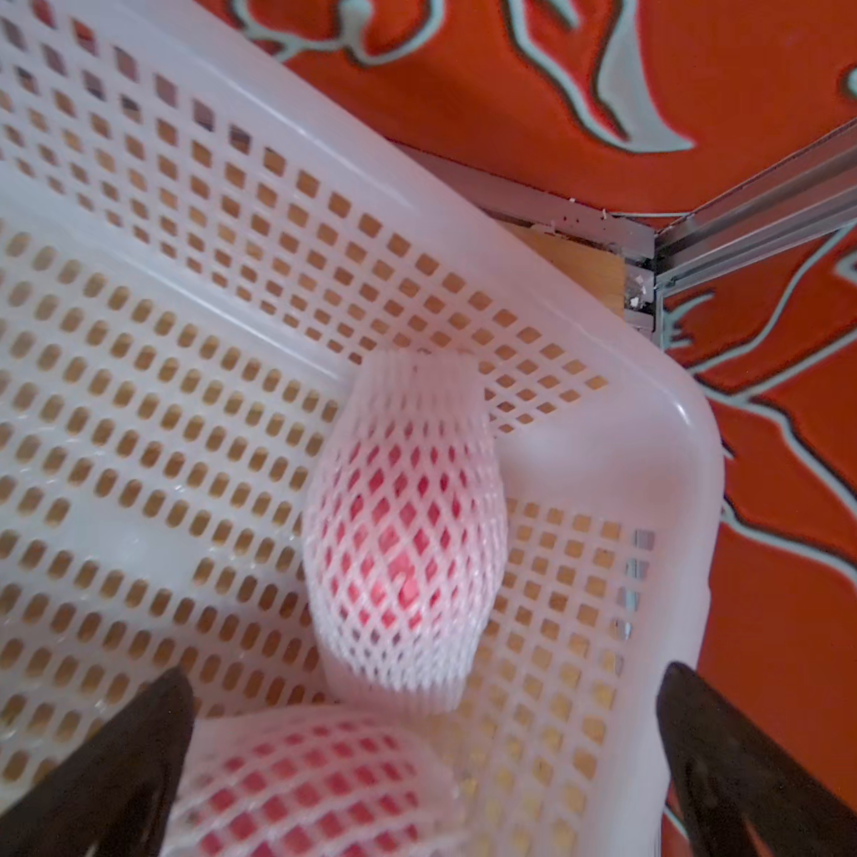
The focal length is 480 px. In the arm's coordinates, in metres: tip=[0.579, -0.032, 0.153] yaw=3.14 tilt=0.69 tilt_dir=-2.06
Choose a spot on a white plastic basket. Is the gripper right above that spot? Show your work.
White plastic basket: at (93, 248)
Going straight down, the gripper lands at: (354, 608)
Gap right in the image ≈ -0.098 m
Gap up in the image ≈ 0.126 m
Image right, in the arm's axes = (cos(yaw), sin(yaw)) = (cos(3.14), sin(3.14)) = (-1.000, 0.002)
Image up, in the arm's axes = (-sin(yaw), cos(yaw)) = (-0.002, -1.000)
Move = gap right × image right + gap up × image up = -0.098 × (-1.000, 0.002) + 0.126 × (-0.002, -1.000) = (0.098, -0.126) m
Target = tip + move = (0.579, -0.032) + (0.098, -0.126) = (0.677, -0.158) m
Length of the move = √(0.098² + (-0.126)²) = 0.160 m
Lined up (within 0.02 m)? 0.160 ≥ 0.02, so no
